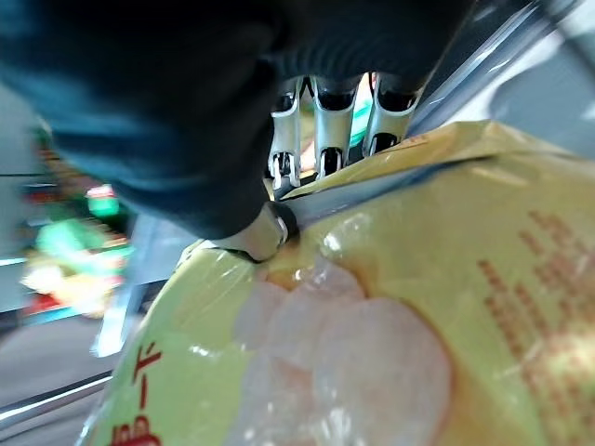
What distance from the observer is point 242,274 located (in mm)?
97

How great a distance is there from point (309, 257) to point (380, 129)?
0.264ft

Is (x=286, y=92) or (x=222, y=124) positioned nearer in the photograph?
(x=222, y=124)

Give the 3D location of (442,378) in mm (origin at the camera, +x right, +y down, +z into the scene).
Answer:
(47, 41, 86)

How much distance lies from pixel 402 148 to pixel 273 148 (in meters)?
0.059

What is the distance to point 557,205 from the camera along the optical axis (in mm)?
106

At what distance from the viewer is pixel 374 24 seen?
0.214 ft

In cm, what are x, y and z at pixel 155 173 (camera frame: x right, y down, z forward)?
(-3.1, -1.5, 7.1)

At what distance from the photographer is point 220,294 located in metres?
0.093

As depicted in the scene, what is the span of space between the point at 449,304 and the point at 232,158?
85 millimetres

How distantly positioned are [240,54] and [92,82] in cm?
2.3

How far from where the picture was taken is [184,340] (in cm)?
10.8

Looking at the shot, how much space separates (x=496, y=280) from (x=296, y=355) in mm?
71

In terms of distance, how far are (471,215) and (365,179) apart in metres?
0.043

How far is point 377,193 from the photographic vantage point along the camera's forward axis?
4.83 inches

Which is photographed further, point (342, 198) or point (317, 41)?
point (342, 198)

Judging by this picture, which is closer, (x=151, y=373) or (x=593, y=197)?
(x=593, y=197)

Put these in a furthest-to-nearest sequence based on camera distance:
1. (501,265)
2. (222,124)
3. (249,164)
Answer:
1. (501,265)
2. (249,164)
3. (222,124)

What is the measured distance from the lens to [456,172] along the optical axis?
128mm

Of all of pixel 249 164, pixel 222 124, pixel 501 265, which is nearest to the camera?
pixel 222 124

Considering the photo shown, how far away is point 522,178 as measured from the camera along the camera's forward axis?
0.386 feet

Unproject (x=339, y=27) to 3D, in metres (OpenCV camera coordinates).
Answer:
(0.012, -0.043, 0.061)

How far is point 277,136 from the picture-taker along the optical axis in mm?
134
